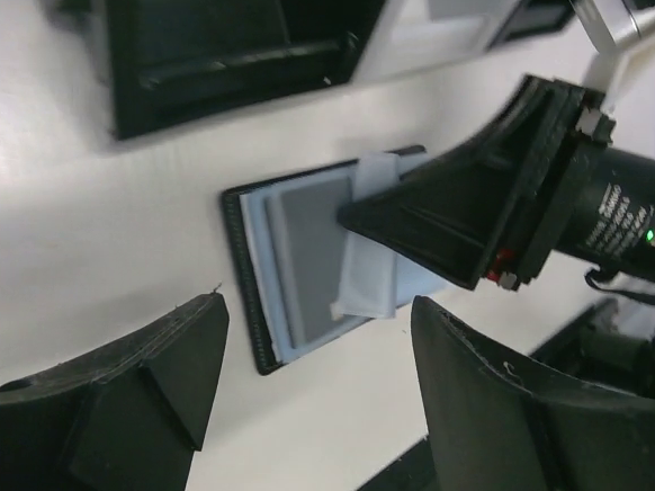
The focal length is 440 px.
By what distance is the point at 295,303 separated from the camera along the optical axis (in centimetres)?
24.3

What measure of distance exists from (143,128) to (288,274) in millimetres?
107

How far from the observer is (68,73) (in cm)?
17.6

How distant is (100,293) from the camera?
191 millimetres

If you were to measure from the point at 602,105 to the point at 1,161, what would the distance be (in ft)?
0.780

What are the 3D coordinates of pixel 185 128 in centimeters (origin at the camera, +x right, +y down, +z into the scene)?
(-6.7, -5.4, 20.7)

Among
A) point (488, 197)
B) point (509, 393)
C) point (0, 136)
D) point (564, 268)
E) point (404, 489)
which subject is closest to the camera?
point (509, 393)

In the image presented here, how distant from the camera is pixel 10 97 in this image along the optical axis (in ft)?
0.544

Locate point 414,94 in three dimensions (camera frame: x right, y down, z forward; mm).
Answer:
(59, -102, 299)

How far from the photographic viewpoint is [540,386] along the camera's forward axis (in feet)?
0.233

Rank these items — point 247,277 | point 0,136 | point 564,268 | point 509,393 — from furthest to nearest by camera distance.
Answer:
1. point 564,268
2. point 247,277
3. point 0,136
4. point 509,393

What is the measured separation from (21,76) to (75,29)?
2.8 cm

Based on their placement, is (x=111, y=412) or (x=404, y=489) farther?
(x=404, y=489)

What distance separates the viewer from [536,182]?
0.623ft

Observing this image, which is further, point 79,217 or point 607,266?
point 607,266

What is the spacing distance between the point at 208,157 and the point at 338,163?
8.0 cm

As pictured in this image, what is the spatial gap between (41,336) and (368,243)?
171mm

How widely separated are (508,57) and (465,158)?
21.5 cm

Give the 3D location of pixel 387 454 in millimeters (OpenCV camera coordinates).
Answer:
(44, 152, 316)

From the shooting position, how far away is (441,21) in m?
0.243

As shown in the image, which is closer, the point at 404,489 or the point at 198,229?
the point at 198,229

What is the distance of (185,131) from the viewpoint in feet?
0.679

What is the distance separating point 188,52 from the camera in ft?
0.662
